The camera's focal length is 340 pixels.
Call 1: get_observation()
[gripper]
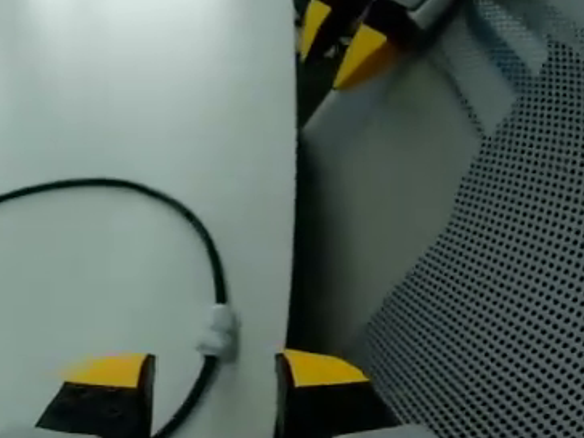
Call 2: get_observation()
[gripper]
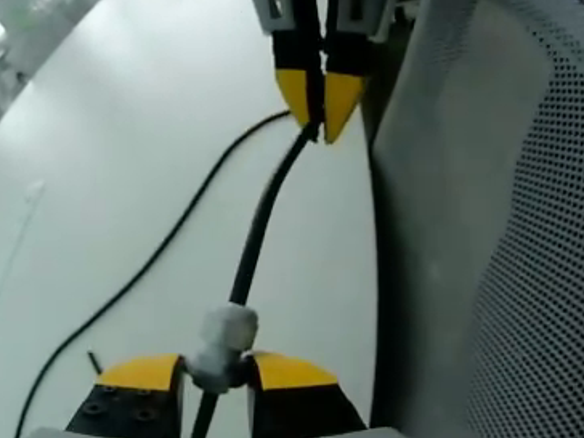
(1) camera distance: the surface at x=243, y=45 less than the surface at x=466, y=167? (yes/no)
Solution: No
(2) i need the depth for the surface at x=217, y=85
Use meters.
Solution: 0.506 m
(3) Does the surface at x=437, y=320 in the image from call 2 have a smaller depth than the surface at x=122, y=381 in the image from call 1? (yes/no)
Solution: No
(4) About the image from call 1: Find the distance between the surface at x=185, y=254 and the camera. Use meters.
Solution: 0.224 m
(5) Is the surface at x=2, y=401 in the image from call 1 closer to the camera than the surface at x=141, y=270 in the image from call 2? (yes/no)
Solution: Yes
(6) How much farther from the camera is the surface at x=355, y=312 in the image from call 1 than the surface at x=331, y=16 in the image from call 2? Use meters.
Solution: 0.067 m
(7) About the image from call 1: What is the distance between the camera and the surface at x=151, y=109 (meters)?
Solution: 0.308 m
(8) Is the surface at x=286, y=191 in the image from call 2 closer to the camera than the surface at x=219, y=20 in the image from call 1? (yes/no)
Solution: Yes
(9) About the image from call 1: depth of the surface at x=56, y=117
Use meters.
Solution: 0.283 m
